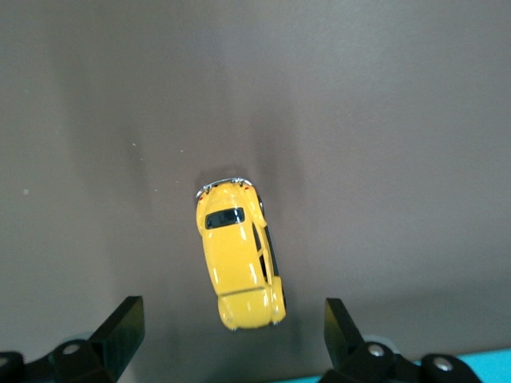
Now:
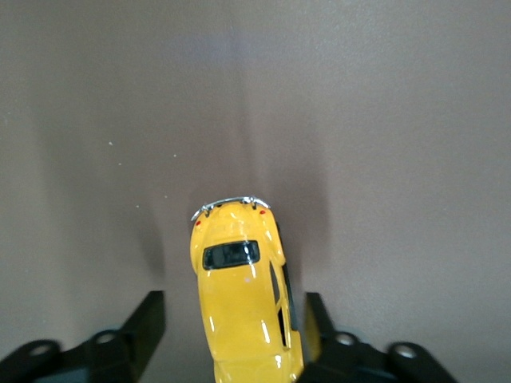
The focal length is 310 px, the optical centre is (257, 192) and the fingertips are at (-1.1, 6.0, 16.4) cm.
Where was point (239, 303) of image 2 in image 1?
[232, 251]
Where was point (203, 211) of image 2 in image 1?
[204, 190]
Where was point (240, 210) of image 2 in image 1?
[231, 187]
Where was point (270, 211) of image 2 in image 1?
[252, 187]
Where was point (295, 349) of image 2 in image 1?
[277, 289]
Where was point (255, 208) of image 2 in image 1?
[241, 186]
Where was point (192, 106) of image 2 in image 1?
[192, 113]
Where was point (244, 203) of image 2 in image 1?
[234, 182]
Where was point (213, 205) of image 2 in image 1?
[211, 185]
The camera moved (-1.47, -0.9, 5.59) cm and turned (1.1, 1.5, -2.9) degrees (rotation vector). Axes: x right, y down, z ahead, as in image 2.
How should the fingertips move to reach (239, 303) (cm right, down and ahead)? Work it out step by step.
Match in image 1: (232, 251)
Lens distortion: small
With the camera's turn undone = (232, 251) rotated by (-1.1, -1.5, 2.9) degrees = (221, 256)
Parallax in y = 256 - 303 = -47 px
Pixels from centre = 256 - 192 = 64 px
Depth = (focal length × move down - pixels from centre × move ahead) / parallax = (310 × (-0.9) - 64 × 5.59) / (-47) = (-279 - 357.76) / (-47) = -636.76 / (-47) = 13.5 cm
Right of the camera = (x - centre x) × depth / focal length = (239 - 257) × 13.5 / 310 = -0.8 cm
Down from the camera = (y - centre y) × depth / focal length = (303 - 192) × 13.5 / 310 = 4.8 cm
From the fingertips = (right, down, depth) - fingertips = (-0.8, 4.8, 13.5) - (-1.1, 6.0, 16.4) = (0.3, -1.2, -2.9) cm
Would closing now pinch that exact spot? maybe
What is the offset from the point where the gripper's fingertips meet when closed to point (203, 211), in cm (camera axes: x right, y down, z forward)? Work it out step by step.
Match in image 1: (204, 190)
Lens distortion: small
With the camera's turn undone = (204, 190) rotated by (-1.1, -1.5, 2.9) degrees = (196, 193)
Parallax in y = 193 - 211 = -18 px
Pixels from centre = 193 - 192 = 1 px
Depth = (focal length × move down - pixels from centre × move ahead) / parallax = (310 × (-0.9) - 1 × 5.59) / (-18) = (-279 - 5.59) / (-18) = -284.59 / (-18) = 15.8 cm
Right of the camera = (x - centre x) × depth / focal length = (203 - 257) × 15.8 / 310 = -2.8 cm
Down from the camera = (y - centre y) × depth / focal length = (211 - 192) × 15.8 / 310 = 1.0 cm
From the fingertips = (right, down, depth) - fingertips = (-2.8, 1.0, 15.8) - (-1.1, 6.0, 16.4) = (-1.7, -5.0, -0.6) cm
Would closing now pinch that exact spot? no
